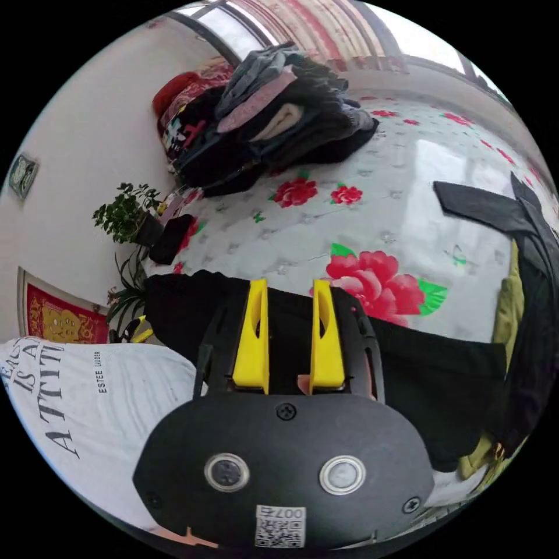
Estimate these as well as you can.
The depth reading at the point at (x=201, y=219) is 28.3 inches.
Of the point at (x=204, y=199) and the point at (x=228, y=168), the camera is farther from the point at (x=204, y=199).
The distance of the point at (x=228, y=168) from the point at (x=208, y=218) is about 9.6 inches.
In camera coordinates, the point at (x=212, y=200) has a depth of 29.6 inches.
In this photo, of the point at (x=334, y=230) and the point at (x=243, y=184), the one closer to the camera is the point at (x=334, y=230).
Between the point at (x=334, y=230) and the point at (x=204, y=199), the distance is 31.2 inches.
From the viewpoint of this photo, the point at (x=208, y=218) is 27.1 inches away.
